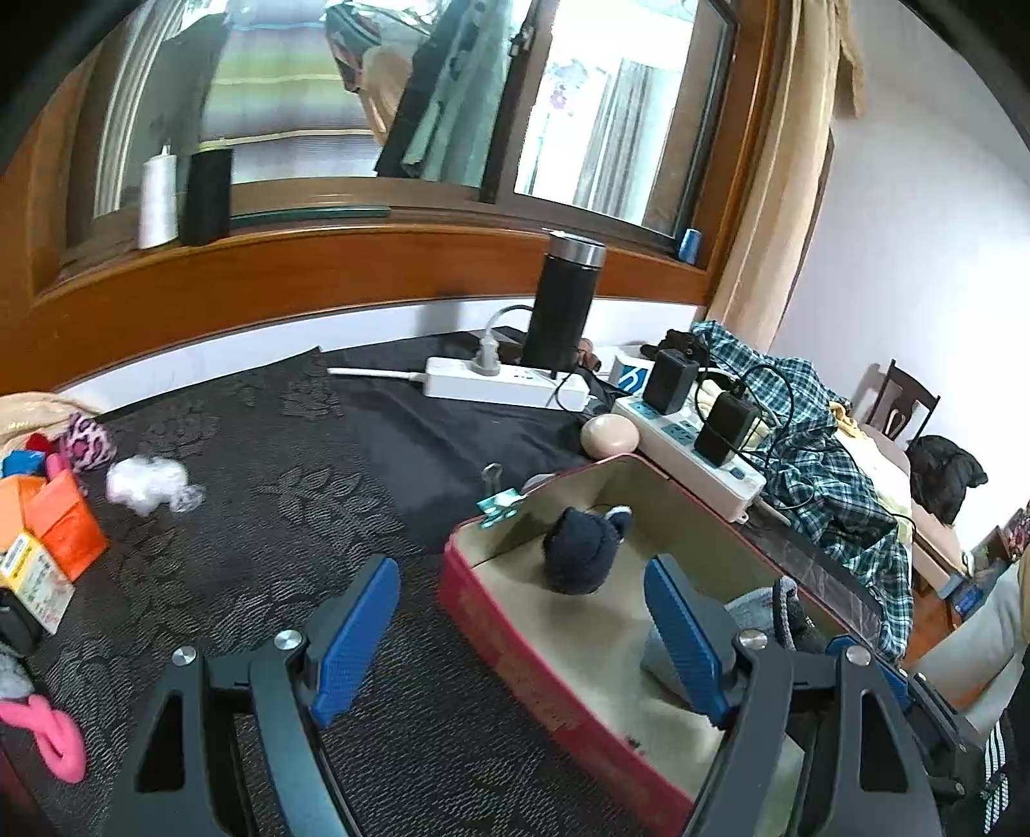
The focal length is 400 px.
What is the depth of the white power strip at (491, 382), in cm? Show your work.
True size ~ 18.7 cm
Edge pixels: (425, 376), (588, 392)
Size in the image = sqrt((588 - 425)**2 + (392 - 376)**2) = 164 px
Distance = focal length * true size / size in the image = 400 * 18.7 / 164 = 45.6 cm
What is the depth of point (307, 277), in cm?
39.4
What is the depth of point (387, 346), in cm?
49.8
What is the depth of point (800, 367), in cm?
78.3
